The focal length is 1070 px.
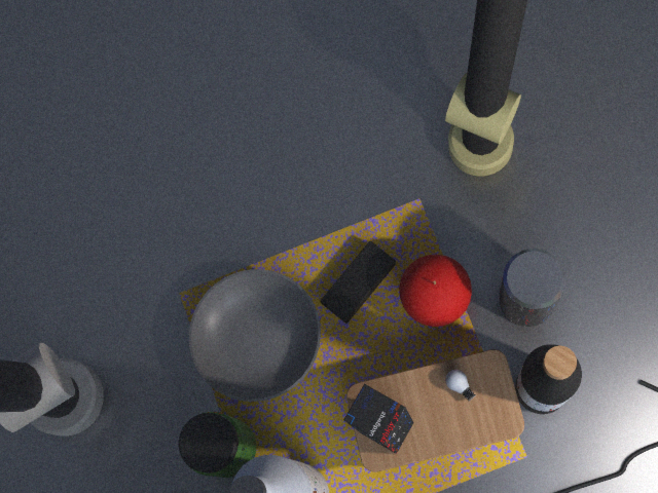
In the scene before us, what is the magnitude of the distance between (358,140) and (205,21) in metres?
0.259

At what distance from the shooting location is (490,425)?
115.2cm

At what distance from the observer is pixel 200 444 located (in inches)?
44.94

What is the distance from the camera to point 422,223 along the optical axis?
4.215 ft

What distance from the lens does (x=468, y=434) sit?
3.781ft

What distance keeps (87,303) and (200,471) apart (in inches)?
11.40

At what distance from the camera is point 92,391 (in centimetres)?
124.8

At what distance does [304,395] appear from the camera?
1.252 m

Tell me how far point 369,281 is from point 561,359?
1.021 feet

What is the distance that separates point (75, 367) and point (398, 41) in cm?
55.9

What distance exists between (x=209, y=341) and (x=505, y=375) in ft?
1.149

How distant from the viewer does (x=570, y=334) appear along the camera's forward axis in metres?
1.235

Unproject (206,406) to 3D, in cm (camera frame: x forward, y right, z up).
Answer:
(126.4, -14.4, -18.8)

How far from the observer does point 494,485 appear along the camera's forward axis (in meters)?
1.205

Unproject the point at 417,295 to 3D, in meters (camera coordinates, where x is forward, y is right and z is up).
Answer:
(1.193, 0.099, -0.054)

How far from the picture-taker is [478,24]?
3.289 feet

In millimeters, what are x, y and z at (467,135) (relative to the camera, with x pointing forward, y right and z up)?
(1216, 157, 127)
